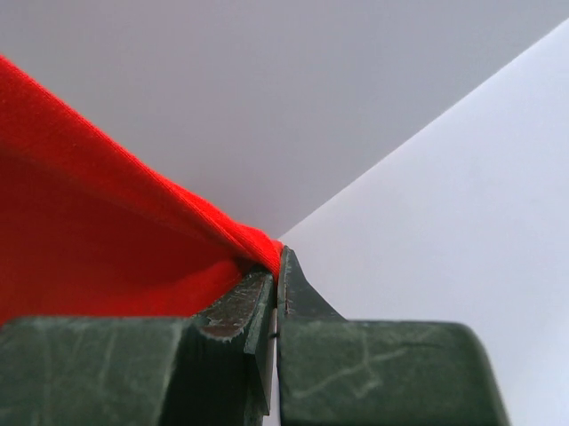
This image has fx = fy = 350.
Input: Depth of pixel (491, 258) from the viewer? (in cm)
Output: 42.2
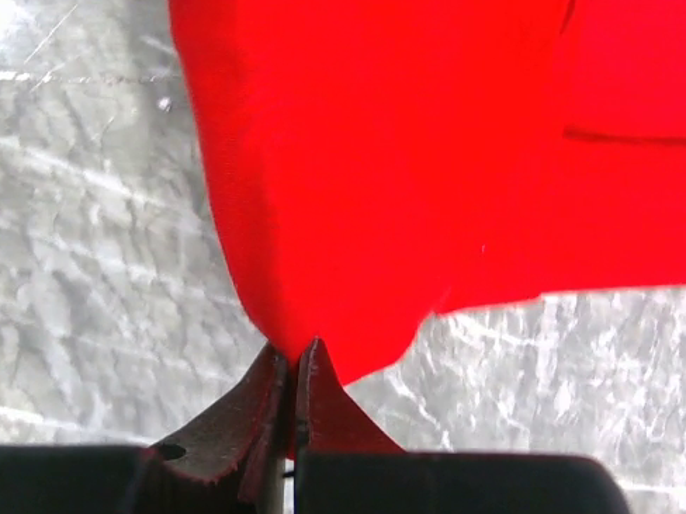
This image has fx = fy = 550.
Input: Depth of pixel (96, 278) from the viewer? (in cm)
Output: 21.3
